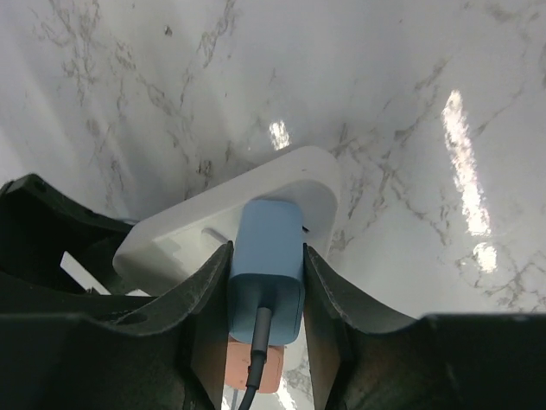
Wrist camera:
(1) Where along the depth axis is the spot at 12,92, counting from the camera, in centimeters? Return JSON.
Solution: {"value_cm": 26.4}
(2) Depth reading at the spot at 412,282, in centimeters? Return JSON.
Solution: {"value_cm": 19.8}
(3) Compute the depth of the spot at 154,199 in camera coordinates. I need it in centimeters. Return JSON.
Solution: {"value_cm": 25.0}
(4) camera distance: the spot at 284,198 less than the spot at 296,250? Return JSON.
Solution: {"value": false}
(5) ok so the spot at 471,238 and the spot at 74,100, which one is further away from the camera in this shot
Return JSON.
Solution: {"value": "spot at 74,100"}
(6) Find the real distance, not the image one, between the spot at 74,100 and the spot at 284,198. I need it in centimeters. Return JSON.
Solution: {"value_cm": 19.1}
